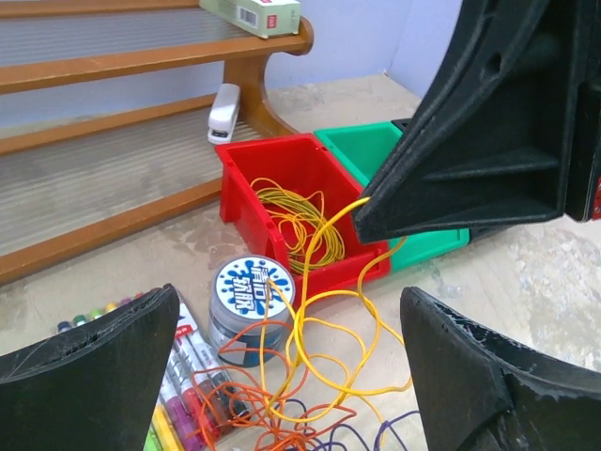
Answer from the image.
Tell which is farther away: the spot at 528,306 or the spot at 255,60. The spot at 255,60 lies farther out.
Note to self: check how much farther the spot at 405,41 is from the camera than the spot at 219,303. About 54 cm.
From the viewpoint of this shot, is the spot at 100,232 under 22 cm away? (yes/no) No
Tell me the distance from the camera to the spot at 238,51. 40 cm, roughly.
